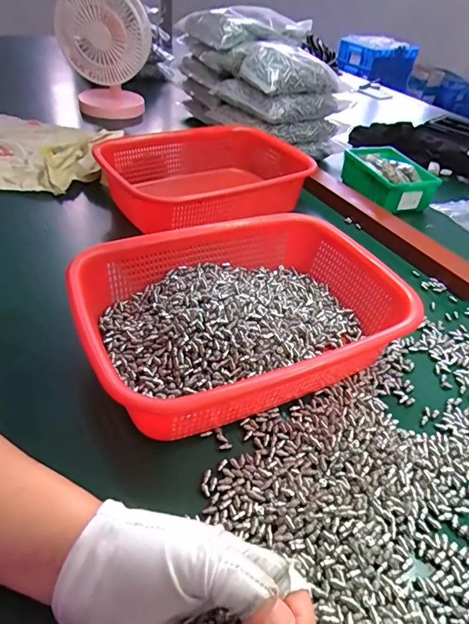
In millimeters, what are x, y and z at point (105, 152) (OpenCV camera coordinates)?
(-181, -226, 586)

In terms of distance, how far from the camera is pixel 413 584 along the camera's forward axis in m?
0.27

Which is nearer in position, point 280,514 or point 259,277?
point 280,514

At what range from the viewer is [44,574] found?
0.21 m

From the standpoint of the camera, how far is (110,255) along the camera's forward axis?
39.6 cm

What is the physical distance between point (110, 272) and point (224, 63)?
549mm

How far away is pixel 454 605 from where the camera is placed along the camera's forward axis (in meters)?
0.26

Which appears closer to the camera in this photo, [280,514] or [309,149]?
[280,514]

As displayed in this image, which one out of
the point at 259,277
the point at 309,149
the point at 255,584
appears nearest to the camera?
the point at 255,584

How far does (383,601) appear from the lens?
10.01 inches

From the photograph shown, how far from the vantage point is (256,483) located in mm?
303

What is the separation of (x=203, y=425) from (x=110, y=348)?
12.1 cm

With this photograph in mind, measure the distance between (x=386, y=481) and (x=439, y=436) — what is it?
0.258 ft

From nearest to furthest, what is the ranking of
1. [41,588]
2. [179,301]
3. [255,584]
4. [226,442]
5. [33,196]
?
1. [255,584]
2. [41,588]
3. [226,442]
4. [179,301]
5. [33,196]

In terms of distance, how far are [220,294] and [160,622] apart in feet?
0.85

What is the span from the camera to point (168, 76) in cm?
122.2

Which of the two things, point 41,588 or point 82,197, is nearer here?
point 41,588

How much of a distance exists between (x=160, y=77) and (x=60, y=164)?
0.75 metres

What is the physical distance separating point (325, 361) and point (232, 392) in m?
0.08

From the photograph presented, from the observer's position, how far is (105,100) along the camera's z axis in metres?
0.94

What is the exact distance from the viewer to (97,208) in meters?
0.61

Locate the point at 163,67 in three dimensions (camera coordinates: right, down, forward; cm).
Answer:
(-20.9, -71.6, 121.4)

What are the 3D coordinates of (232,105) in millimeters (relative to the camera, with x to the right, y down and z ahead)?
(-4, -385, 775)
